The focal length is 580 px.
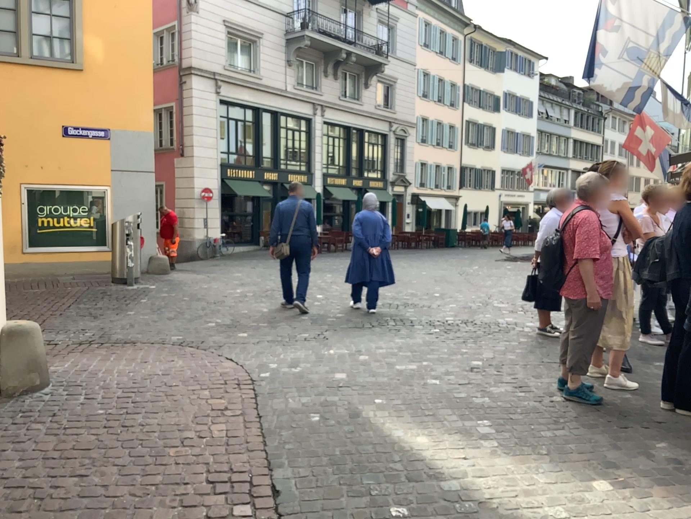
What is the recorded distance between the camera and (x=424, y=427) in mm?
3539

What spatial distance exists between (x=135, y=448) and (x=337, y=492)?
3.98 feet

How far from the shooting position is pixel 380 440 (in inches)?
133

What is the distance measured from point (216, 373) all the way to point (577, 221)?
295 cm

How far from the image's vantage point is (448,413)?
3.75 m

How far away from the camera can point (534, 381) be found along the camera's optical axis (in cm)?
435

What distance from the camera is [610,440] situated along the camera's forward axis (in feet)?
10.8

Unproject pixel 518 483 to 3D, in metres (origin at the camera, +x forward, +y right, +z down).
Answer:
(2.81, 0.87, 1.09)

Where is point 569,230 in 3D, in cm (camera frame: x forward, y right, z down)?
(395, 157, -20)

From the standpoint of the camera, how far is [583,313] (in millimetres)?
3949

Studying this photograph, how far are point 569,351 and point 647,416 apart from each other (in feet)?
2.05

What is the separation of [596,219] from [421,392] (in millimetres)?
1696

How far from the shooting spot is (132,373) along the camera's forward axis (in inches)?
180

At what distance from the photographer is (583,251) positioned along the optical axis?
3.86 metres

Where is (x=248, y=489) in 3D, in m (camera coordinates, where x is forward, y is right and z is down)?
(2.82, -0.45, 1.12)

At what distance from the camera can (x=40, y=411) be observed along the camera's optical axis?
3.72 metres
